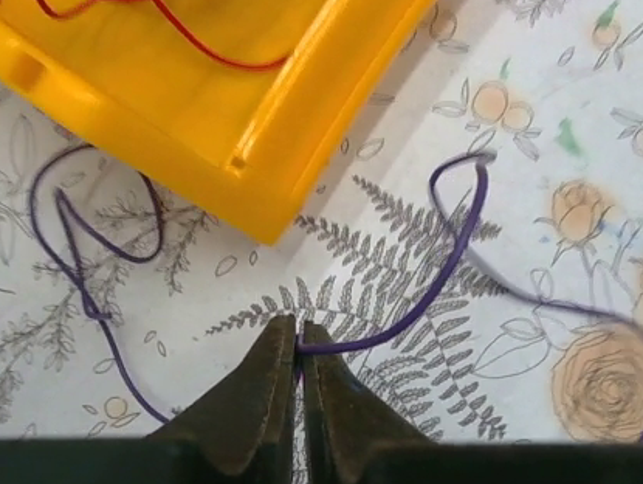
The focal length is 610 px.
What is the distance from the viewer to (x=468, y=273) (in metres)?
0.194

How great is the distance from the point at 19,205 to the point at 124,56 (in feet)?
0.199

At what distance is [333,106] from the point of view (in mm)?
165

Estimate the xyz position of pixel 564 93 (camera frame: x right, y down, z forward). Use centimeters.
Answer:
(7.8, -4.7, 19.6)

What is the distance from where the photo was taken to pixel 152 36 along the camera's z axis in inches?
7.84

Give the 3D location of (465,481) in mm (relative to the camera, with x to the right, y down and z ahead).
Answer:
(8, 13, 33)

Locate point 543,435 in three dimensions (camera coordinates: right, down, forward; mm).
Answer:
(70, 61, 190)

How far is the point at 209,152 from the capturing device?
0.643ft

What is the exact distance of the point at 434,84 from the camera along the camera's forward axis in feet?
0.650

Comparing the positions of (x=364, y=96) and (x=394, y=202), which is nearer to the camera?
(x=364, y=96)

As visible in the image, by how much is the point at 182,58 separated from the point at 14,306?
0.324 ft

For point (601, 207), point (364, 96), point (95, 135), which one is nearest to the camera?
point (95, 135)

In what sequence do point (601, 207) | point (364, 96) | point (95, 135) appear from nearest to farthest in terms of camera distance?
point (95, 135) < point (364, 96) < point (601, 207)

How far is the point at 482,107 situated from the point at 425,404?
0.315 feet

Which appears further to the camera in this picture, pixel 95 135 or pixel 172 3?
pixel 172 3

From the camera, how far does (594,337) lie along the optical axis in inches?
7.53

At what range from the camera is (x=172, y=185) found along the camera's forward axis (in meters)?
0.139

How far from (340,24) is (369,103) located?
4.5 cm

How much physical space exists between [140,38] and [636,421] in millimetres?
200

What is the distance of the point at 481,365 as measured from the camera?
0.192m

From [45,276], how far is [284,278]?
79mm

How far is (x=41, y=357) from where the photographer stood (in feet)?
0.644
